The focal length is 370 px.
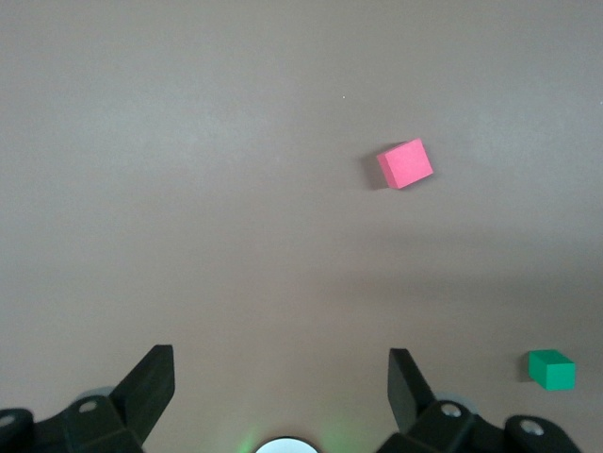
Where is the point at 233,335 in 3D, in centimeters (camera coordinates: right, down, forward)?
(-13.1, 19.2, 67.0)

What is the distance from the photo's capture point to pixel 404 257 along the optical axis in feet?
2.131

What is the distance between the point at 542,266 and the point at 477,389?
0.850ft

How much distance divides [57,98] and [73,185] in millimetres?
145

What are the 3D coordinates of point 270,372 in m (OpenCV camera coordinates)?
(-0.063, 0.265, 0.681)

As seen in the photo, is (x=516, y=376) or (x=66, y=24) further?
(x=516, y=376)

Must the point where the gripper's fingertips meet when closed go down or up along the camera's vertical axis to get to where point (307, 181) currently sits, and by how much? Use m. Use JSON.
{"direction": "up", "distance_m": 0.146}

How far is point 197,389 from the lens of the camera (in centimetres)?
68.5

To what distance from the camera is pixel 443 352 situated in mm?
677

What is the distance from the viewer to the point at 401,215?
2.095ft

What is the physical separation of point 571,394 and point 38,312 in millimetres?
1009

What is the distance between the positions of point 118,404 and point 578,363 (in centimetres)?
83.2

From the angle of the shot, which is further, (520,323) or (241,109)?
(520,323)

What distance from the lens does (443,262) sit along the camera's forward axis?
0.651 meters

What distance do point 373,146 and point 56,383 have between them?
0.729 m

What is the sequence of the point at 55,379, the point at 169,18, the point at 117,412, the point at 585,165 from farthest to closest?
the point at 55,379 → the point at 585,165 → the point at 169,18 → the point at 117,412

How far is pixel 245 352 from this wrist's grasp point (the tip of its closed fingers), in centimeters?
54.5

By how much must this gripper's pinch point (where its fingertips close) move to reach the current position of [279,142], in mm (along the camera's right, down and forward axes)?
(-32, -212, 454)

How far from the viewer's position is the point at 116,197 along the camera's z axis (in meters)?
0.631

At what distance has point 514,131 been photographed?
618 millimetres

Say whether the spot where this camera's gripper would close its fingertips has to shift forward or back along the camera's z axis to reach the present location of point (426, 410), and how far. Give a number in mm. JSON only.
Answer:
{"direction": "back", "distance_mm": 54}

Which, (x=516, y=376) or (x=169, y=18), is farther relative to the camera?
(x=516, y=376)

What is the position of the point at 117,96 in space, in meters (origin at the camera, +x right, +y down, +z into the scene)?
(-0.313, -0.224, 0.606)

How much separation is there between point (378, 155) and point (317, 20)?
0.240m

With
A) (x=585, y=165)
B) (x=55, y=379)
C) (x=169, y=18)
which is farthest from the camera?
(x=55, y=379)

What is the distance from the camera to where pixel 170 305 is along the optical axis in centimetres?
66.1

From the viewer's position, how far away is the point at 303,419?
0.696m
